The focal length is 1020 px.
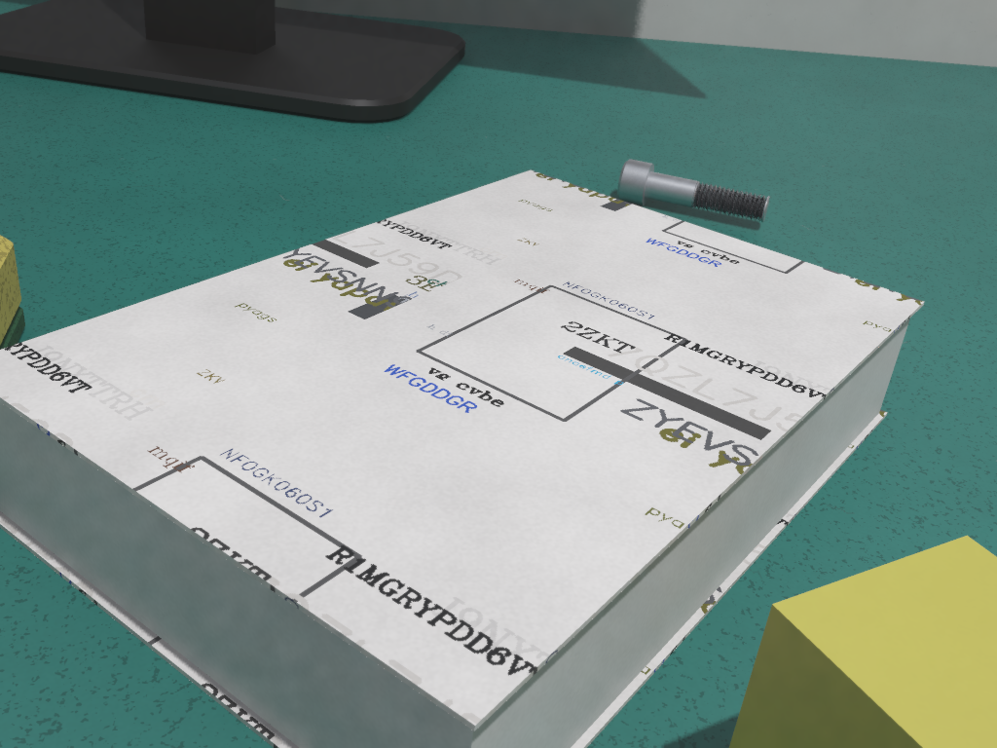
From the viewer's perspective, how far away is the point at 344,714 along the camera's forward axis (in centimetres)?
14.2

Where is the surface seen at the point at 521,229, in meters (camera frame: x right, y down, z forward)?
(0.006, -0.037, 0.259)

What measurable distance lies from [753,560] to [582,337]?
0.056 m

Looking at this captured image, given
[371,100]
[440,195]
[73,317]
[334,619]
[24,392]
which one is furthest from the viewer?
[371,100]

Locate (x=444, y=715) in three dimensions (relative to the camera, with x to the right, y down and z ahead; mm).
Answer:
(-7, 42, 127)

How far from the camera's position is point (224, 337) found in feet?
0.642

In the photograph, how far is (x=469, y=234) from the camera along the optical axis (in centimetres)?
25.3

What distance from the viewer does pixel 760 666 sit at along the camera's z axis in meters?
0.139

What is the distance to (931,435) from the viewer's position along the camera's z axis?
253 mm

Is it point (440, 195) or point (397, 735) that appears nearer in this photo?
point (397, 735)

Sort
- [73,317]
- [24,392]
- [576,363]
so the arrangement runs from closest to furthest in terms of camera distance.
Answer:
[24,392] → [576,363] → [73,317]

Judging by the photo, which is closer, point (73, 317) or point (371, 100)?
point (73, 317)

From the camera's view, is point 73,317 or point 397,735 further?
point 73,317

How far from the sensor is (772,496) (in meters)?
0.201

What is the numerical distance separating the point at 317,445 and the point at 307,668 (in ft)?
0.125

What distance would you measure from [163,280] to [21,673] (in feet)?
0.481

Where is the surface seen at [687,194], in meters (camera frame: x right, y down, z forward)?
(0.068, -0.065, 0.368)

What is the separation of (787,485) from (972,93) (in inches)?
19.40

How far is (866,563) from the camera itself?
0.677 feet

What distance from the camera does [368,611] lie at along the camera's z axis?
5.32 inches

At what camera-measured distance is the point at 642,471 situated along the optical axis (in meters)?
0.170

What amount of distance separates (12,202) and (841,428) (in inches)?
10.25
